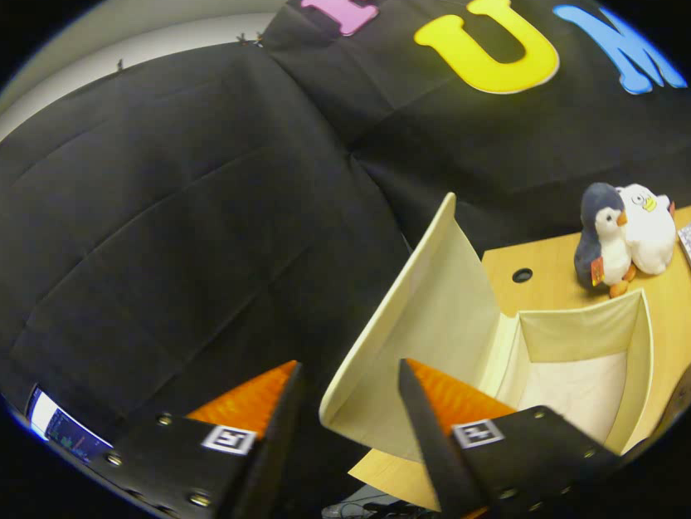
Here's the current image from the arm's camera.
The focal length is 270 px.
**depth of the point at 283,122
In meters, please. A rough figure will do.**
0.70

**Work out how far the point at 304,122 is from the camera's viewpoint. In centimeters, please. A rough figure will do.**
74

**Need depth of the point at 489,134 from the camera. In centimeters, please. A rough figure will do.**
55

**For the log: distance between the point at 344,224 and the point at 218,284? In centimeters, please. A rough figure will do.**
41

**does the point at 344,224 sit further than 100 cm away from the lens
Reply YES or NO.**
NO

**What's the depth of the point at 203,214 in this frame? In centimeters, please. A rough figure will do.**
57

